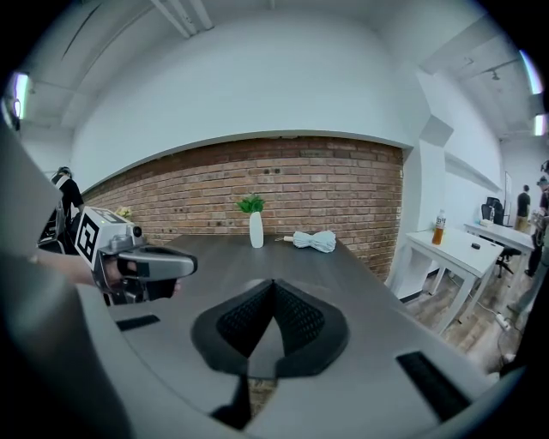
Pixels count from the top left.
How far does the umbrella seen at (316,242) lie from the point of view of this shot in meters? 0.643
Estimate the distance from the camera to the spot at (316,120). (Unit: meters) 0.655
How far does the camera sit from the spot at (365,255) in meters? 0.965
